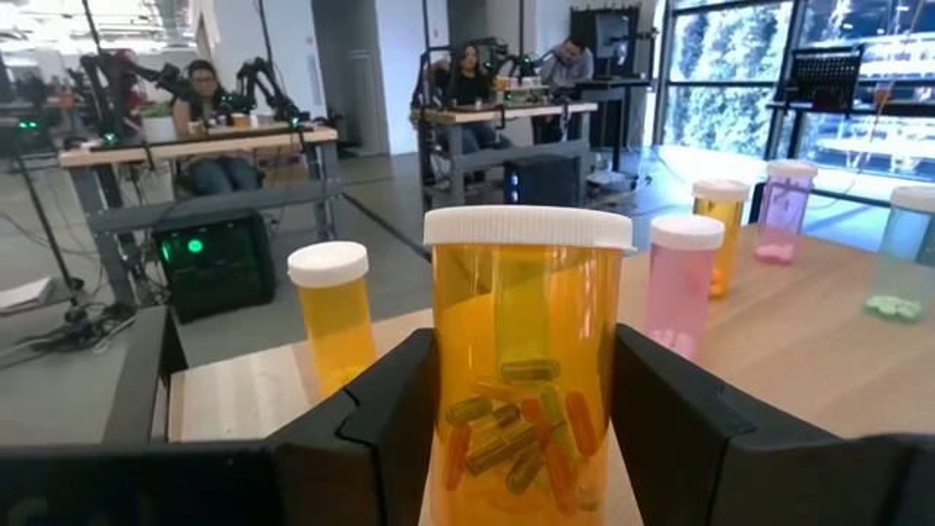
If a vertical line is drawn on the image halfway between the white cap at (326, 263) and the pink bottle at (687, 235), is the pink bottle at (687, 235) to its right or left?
right

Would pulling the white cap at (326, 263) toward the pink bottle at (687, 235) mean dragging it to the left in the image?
no

